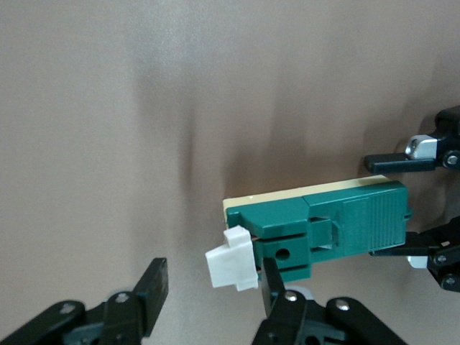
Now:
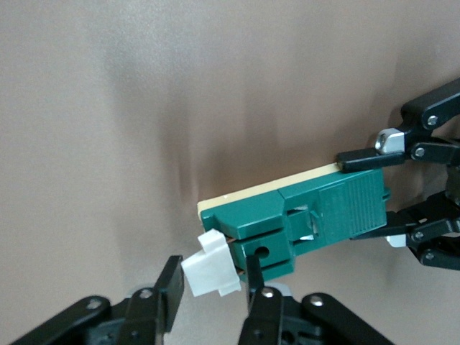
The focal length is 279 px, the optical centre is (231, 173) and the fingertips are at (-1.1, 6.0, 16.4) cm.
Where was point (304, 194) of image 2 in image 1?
[328, 204]
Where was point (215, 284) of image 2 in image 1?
[234, 279]
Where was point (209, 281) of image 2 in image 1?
[229, 274]
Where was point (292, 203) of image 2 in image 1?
[317, 211]
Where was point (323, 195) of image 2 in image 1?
[347, 207]
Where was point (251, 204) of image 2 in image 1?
[277, 207]
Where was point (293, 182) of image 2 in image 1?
[319, 191]
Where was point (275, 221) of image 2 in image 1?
[299, 226]
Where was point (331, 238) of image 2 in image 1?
[349, 250]
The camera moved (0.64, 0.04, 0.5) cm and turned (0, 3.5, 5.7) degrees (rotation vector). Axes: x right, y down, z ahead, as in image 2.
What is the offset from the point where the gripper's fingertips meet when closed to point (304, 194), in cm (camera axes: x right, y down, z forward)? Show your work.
Match in image 1: (328, 204)
Lens distortion: small
Without the rotation = (328, 204) rotated by (0, -3.5, -5.7) degrees = (312, 195)
Shift in x = 312 − 304 = 8 px, too small to triangulate
Depth ≈ 16.8 cm
Right of the camera = (x − centre x) × depth / focal length = (304 − 231) × 16.8 / 279 = 4.4 cm
Down from the camera = (y − centre y) × depth / focal length = (194 − 173) × 16.8 / 279 = 1.3 cm
Offset = (right, down, depth) − fingertips = (4.4, 1.3, 16.8) − (-1.1, 6.0, 16.4) = (5.5, -4.7, 0.4) cm
Would the fingertips close on that exact spot? no
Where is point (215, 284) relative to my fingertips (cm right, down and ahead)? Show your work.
Match in image 1: (234, 279)
Lens distortion: small
Without the rotation = (234, 279) rotated by (0, -3.5, -5.7) degrees = (227, 279)
Shift in x = 227 − 215 = 12 px
Pixels from centre = 227 − 231 = -4 px
Depth = (focal length × move right − pixels from centre × move ahead) / shift = (279 × 0.64 − (-4) × 0.5) / 12 = (178.56 − (-2)) / 12 = 180.56 / 12 = 15.0 cm
Right of the camera = (x − centre x) × depth / focal length = (215 − 231) × 15.0 / 279 = -0.9 cm
Down from the camera = (y − centre y) × depth / focal length = (284 − 173) × 15.0 / 279 = 6.0 cm
Offset = (right, down, depth) − fingertips = (-0.9, 6.0, 15.0) − (-1.1, 6.0, 16.4) = (0.2, 0.0, -1.4) cm
Would the fingertips close on that exact spot? yes
